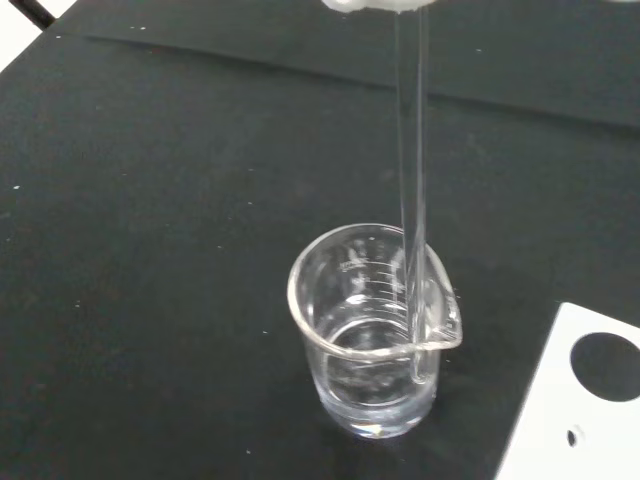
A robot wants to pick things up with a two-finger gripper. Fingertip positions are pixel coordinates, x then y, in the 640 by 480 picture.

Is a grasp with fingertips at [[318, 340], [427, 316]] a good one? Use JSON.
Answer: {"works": false, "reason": "too_narrow"}

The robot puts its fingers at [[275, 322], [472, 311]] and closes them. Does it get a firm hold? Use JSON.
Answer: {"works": true}

